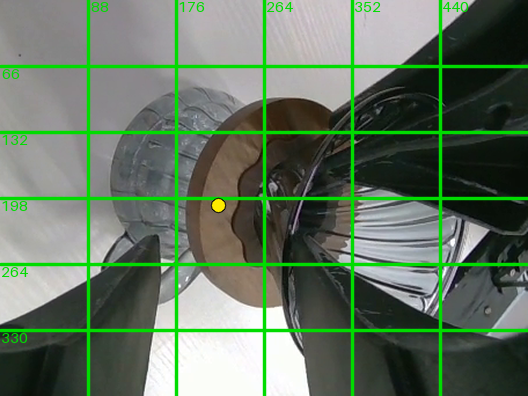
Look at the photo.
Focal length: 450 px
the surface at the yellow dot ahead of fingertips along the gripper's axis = 4 cm
